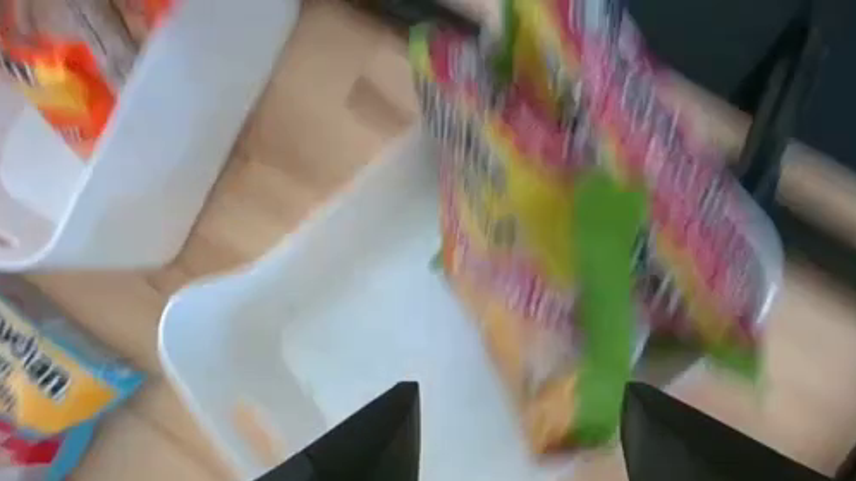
Is the gap between the fingertips and the orange-red Maruchan noodle packet seen at (19, 383) smaller than 40 cm?
yep

